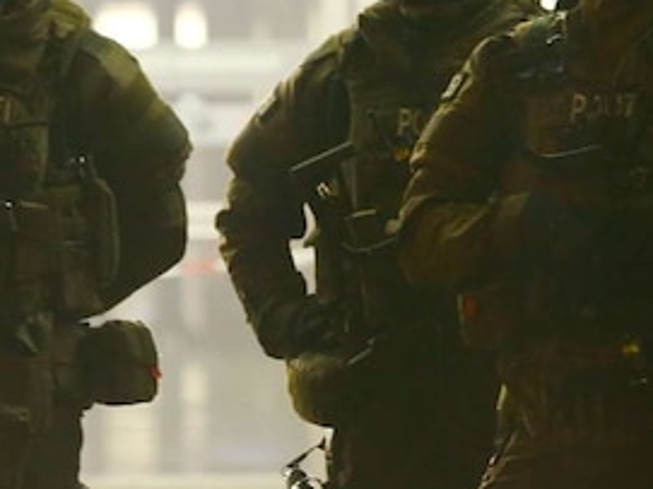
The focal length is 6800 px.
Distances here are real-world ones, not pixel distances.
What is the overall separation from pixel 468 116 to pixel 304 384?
152 centimetres

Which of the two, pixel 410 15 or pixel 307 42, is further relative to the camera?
pixel 307 42

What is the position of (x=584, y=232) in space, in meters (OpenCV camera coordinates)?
(0.41, -0.02, 10.81)

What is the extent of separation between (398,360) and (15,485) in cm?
112

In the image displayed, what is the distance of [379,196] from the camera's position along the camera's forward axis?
41.2ft

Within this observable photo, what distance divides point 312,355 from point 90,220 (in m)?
0.76

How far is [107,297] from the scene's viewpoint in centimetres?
1229

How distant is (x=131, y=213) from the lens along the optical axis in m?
12.4

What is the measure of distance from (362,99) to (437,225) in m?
1.57

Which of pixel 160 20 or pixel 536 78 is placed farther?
pixel 160 20

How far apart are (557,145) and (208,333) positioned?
61.5 ft

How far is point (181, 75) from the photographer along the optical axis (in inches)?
1157

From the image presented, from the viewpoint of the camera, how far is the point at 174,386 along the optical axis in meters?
29.8

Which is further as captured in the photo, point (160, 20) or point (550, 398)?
point (160, 20)

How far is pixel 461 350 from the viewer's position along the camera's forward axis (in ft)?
41.5

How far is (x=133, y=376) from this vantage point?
39.8 ft

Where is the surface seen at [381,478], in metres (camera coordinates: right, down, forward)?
(0.10, 0.44, 12.70)

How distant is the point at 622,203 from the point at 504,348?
1.96ft

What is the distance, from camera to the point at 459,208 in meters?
11.1

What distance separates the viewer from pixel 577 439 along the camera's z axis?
36.0 ft

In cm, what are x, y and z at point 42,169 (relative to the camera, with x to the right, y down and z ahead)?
(-50, -13, 1188)
